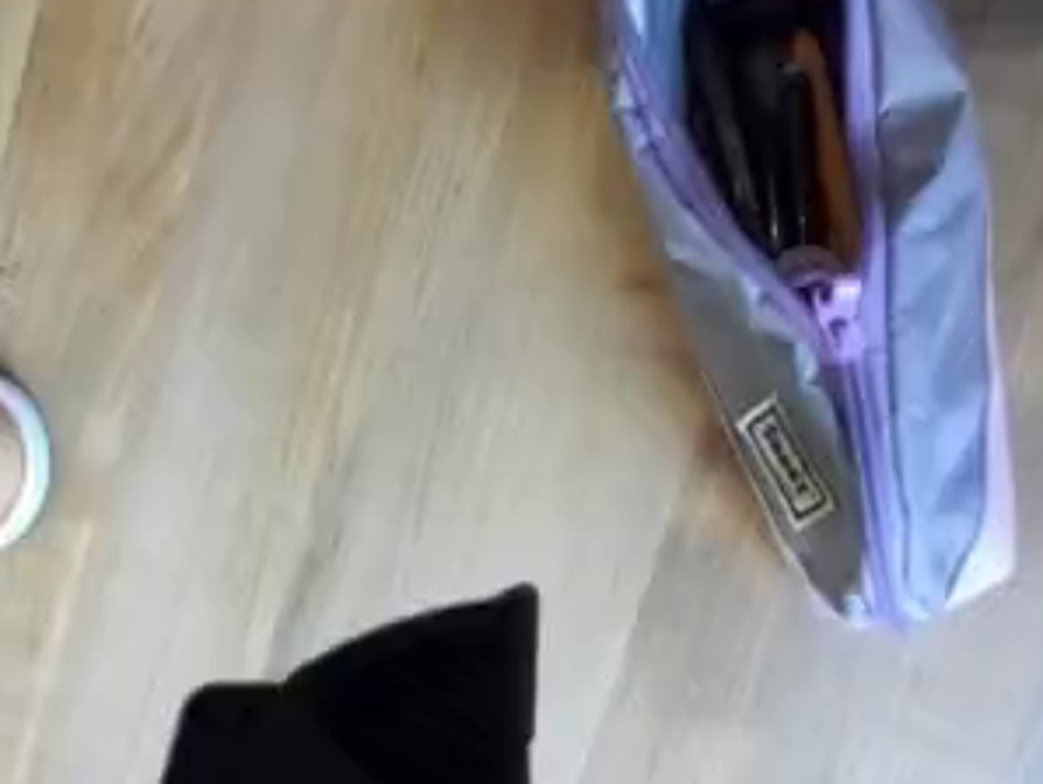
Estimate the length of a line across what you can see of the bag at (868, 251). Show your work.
Actual size ≈ 9.5 cm
Edge pixels: (676, 314), (989, 212)
Size in the image = sqrt((989 - 676)^2 + (314 - 212)^2) = 329 px
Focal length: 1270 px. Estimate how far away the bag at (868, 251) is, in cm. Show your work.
Distance = focal length * actual size / size in the image = 1270 * 9.5 / 329 = 36.7 cm
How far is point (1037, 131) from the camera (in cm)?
42.3
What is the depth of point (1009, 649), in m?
0.429
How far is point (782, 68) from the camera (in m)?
0.393
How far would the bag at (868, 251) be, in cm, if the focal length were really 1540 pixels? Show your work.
Distance = focal length * actual size / size in the image = 1540 * 9.5 / 329 = 44.5 cm
